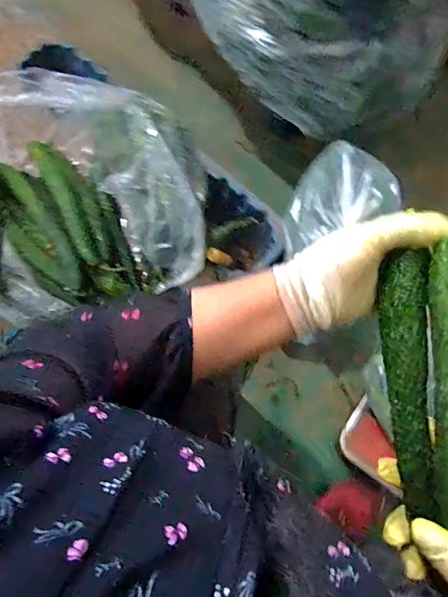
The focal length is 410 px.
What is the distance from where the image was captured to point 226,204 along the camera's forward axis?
2.668 feet

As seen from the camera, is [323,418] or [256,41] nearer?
[256,41]

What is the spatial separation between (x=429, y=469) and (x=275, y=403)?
550 mm

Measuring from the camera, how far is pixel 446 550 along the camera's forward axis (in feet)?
0.925

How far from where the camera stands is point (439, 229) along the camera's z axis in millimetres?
320

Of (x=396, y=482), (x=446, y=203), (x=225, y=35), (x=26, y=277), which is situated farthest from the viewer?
(x=446, y=203)

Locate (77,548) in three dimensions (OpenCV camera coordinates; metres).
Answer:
(-0.063, 0.107, 0.167)

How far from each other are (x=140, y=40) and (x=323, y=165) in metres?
0.739

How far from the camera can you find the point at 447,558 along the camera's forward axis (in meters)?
0.279

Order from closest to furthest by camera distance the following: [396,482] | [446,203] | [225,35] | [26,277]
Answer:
[396,482] < [26,277] < [225,35] < [446,203]

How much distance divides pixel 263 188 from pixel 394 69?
41.1 centimetres

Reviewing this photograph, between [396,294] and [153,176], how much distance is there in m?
0.471

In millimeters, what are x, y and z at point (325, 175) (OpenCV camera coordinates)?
(181, -219, 744)

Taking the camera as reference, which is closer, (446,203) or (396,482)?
(396,482)

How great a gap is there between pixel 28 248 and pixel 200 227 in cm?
31.2

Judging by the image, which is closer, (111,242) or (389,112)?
(111,242)

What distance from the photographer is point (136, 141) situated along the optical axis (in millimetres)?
694

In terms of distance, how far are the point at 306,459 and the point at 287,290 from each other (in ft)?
1.997

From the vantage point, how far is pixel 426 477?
0.318 meters

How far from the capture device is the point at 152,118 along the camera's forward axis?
724 millimetres

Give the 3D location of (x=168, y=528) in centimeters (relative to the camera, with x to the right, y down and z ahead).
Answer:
(-2.8, 11.4, 19.5)

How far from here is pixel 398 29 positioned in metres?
0.705

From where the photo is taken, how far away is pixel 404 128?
2.932ft
